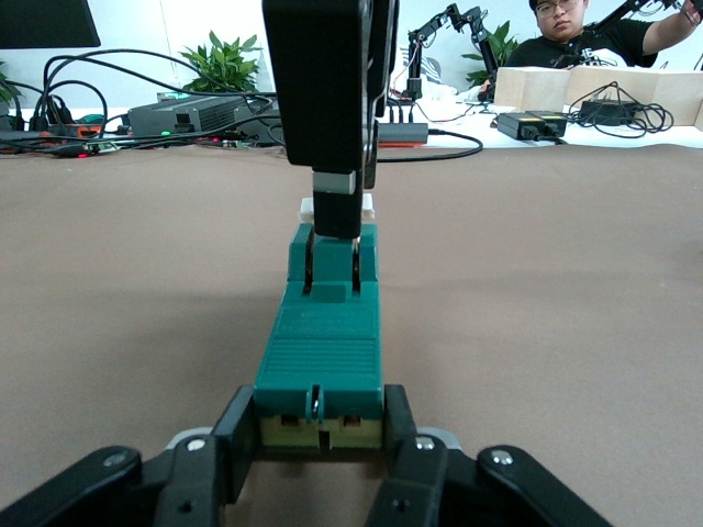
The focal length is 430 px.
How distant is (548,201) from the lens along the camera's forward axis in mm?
393

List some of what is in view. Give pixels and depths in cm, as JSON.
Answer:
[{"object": "load switch", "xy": [319, 350], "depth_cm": 15.5}]

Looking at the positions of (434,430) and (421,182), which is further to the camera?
(421,182)

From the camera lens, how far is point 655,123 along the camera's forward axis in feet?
2.476

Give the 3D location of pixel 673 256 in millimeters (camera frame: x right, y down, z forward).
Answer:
(215, -8, 285)

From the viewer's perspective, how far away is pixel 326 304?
0.182 meters

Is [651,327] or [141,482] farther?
[651,327]

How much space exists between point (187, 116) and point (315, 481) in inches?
26.42

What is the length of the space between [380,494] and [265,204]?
0.341 metres

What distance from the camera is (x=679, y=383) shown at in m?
0.177

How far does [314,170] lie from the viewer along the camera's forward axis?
0.163 metres

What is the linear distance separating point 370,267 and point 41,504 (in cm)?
13.8

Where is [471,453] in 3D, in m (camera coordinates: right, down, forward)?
(0.041, 0.065, 0.149)

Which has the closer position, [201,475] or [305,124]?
[201,475]

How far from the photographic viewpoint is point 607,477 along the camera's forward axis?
0.139 metres

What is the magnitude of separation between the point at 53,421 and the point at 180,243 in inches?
6.92

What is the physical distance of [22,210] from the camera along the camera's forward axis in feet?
1.313

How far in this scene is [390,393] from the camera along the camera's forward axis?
0.501ft
